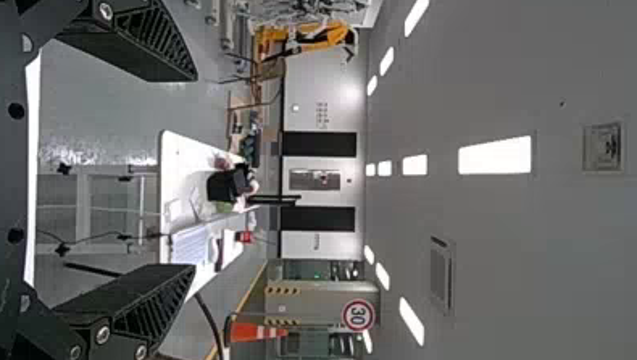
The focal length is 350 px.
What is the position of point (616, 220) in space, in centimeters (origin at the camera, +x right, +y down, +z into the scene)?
(153.0, 20.7, 176.4)

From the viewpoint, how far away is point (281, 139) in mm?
8052

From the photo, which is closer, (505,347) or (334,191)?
(505,347)

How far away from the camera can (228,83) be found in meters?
4.37

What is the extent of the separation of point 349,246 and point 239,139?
15.145 feet

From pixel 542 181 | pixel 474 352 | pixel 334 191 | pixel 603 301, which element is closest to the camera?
pixel 603 301

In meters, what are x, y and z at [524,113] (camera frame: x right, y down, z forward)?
(1.527, -0.491, 2.544)

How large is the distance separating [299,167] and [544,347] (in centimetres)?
633.2

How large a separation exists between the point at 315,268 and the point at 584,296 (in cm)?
729.0

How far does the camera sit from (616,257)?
5.791ft

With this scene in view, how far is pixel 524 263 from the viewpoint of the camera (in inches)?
99.88

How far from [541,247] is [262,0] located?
12.883 ft

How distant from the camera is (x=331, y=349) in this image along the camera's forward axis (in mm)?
9414

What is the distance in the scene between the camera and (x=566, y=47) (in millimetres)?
2118

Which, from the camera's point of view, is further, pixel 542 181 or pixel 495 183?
pixel 495 183

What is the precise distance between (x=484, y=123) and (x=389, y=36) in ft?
14.12

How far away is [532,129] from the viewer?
245.9 centimetres

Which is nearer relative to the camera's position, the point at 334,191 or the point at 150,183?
the point at 150,183

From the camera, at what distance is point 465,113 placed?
11.658 feet

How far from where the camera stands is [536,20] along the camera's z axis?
2.42 m

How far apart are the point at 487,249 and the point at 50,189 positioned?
10.352 feet

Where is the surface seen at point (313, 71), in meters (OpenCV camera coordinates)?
(-0.111, -2.495, 7.992)

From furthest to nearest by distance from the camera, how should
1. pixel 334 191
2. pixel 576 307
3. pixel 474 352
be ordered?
pixel 334 191 → pixel 474 352 → pixel 576 307
